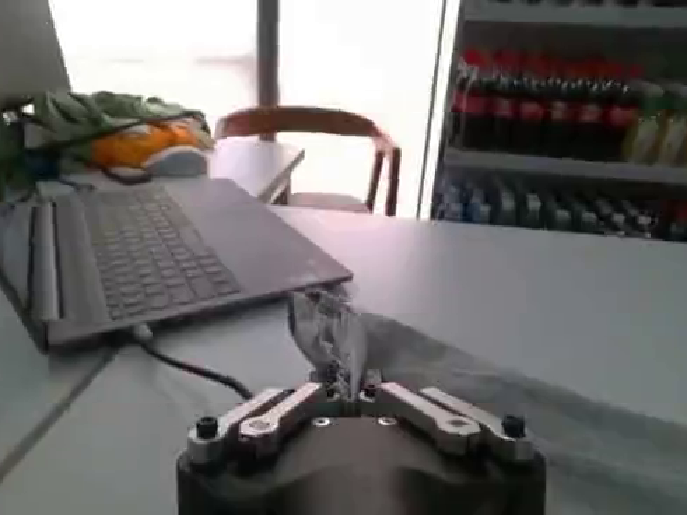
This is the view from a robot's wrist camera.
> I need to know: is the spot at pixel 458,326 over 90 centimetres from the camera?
No
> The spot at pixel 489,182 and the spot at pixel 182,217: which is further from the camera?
The spot at pixel 489,182
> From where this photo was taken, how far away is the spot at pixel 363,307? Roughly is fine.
~40 centimetres
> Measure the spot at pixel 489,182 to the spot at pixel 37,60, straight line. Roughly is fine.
~122 centimetres
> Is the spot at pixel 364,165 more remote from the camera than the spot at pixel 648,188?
Yes
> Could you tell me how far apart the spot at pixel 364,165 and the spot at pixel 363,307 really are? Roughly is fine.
~157 centimetres
